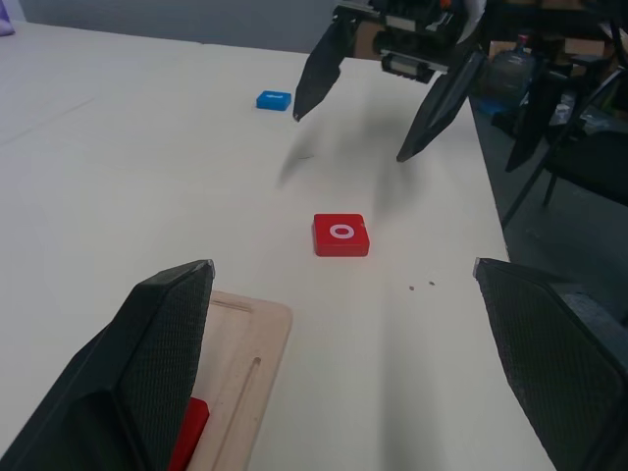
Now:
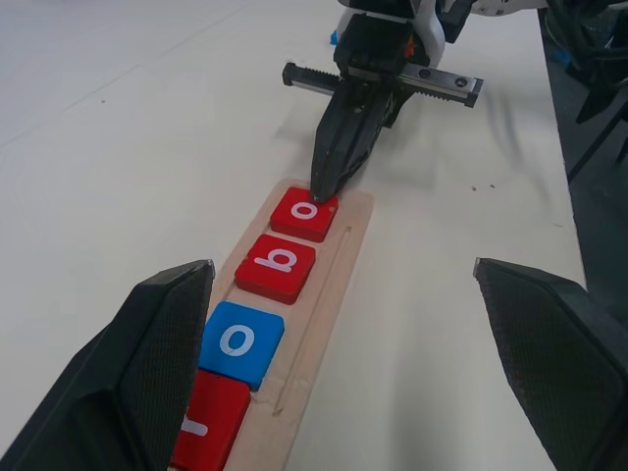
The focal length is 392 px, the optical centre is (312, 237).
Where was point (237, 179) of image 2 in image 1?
[126, 285]
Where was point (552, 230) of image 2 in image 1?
hidden
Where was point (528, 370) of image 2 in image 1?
on the gripper
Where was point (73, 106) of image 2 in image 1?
out of view
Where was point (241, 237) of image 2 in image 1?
hidden
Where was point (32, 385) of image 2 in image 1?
out of view
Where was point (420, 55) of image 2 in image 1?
moved
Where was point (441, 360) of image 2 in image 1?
out of view
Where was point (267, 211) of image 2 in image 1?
hidden
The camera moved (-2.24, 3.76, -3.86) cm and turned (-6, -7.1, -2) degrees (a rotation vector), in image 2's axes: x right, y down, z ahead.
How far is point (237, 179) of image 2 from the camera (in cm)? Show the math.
In image 1: (126, 285)
Lens distortion: small
With the camera's turn undone = (126, 285) rotated by (6, 7.1, 2) degrees = (183, 237)
Shift in y = 237 - 179 = 58 px
Pixels from centre = 237 - 237 = 0 px
Depth = (focal length * move down - pixels from centre * move ahead) / shift = (392 * 3.76 - 0 * (-3.86)) / 58 = (1473.92 - 0) / 58 = 1473.92 / 58 = 25.4 cm
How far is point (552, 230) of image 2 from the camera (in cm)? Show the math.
In image 1: hidden, so can't triangulate
Estimated depth ~ 21.4 cm
